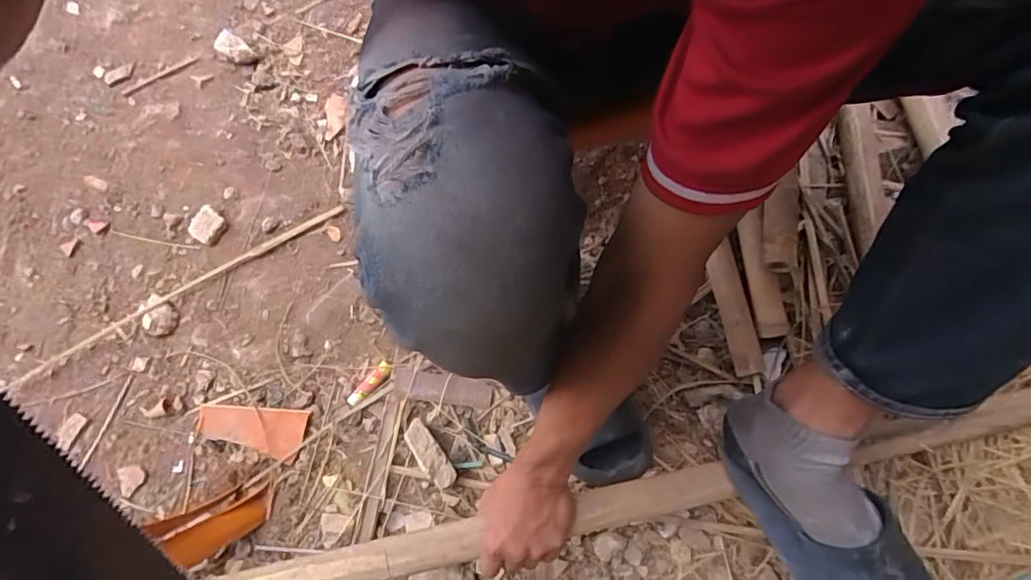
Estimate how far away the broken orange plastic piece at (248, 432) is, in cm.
76.9
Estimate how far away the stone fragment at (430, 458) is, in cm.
72.6
